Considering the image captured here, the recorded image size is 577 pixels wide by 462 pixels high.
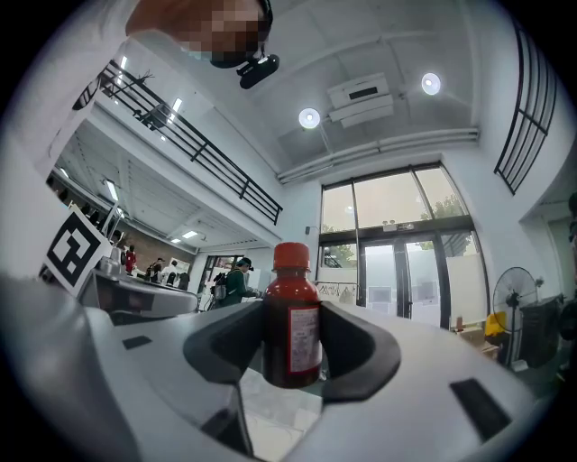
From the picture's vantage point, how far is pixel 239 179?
2.91 metres

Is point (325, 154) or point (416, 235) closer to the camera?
point (416, 235)

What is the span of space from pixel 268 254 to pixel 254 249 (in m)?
0.64

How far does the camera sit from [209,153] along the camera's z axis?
2.37m

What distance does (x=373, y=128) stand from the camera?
295.2cm

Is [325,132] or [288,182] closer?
[325,132]

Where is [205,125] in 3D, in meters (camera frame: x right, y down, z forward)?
(-1.933, -2.472, 2.287)

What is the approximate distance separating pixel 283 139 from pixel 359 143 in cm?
236.9

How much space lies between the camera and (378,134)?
9.999ft

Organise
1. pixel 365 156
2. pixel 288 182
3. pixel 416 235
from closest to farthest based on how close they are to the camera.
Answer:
pixel 416 235
pixel 365 156
pixel 288 182

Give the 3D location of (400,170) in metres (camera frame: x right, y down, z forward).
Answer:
(2.921, -1.712, 2.850)

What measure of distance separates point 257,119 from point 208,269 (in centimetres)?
607.0

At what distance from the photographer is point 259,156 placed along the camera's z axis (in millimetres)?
3776

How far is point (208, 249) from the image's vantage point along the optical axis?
5.87m

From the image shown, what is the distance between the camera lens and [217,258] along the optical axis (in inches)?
219.38

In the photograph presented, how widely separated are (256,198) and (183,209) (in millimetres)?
1952

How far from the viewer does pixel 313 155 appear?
14.113 feet

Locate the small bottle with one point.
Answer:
(289,324)
